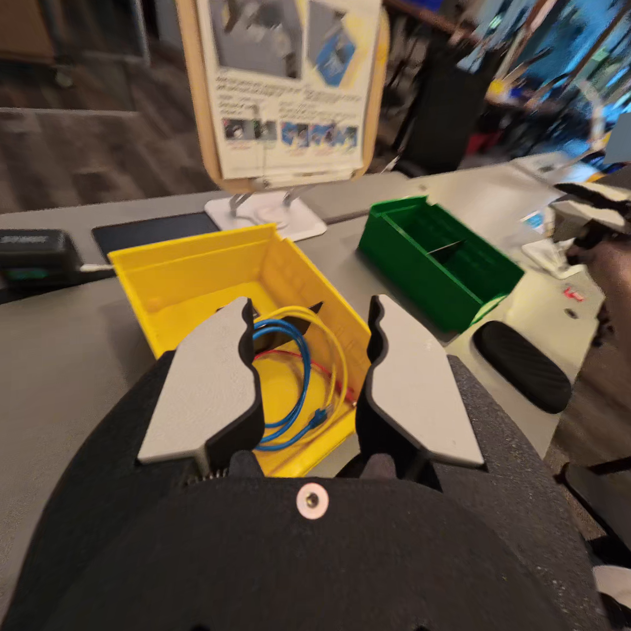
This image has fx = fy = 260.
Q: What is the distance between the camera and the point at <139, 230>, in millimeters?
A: The depth is 451 mm.
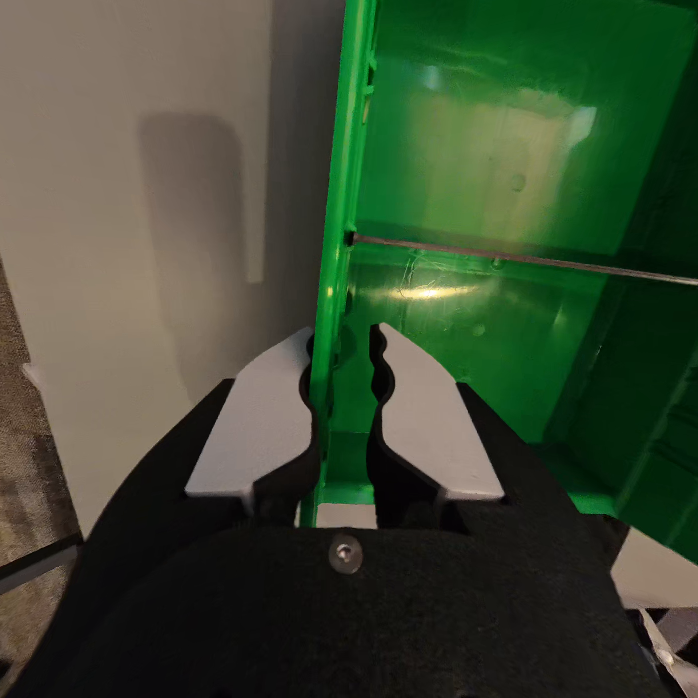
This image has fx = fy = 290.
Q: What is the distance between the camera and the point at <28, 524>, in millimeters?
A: The depth is 1103 mm.
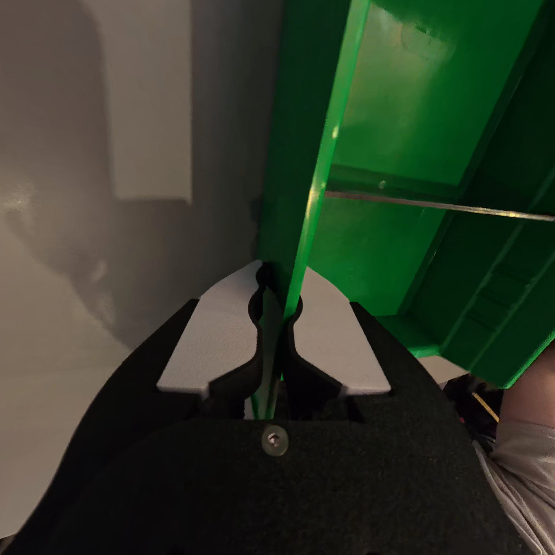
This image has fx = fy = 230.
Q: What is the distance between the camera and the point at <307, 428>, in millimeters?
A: The depth is 51 mm.
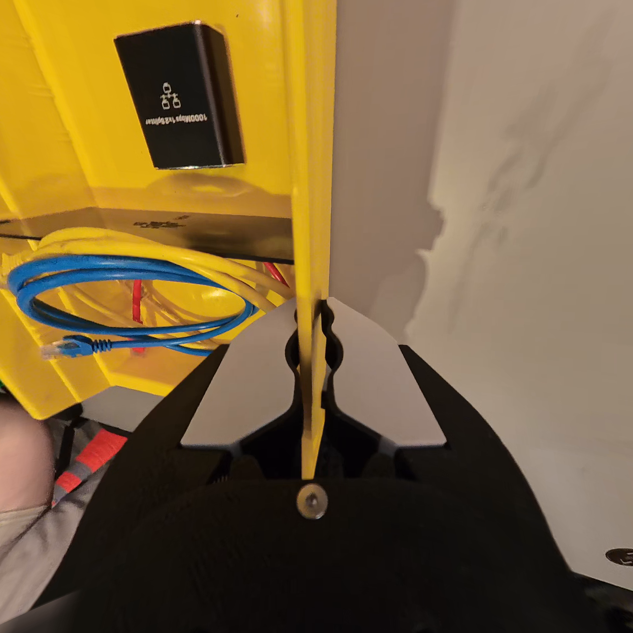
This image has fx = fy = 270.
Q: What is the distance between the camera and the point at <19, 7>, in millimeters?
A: The depth is 145 mm.
